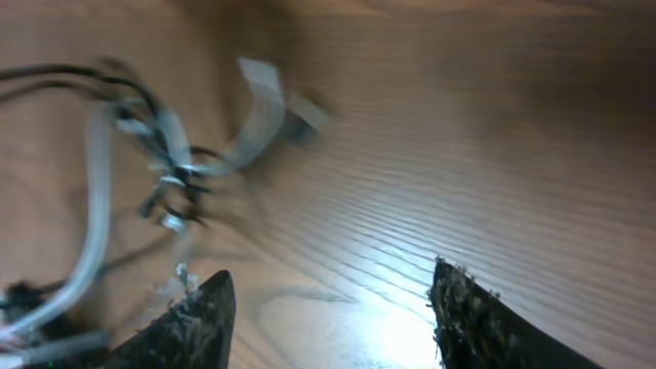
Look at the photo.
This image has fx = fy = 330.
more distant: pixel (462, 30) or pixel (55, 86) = pixel (55, 86)
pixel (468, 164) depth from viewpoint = 17.8 centimetres
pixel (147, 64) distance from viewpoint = 31.5 centimetres
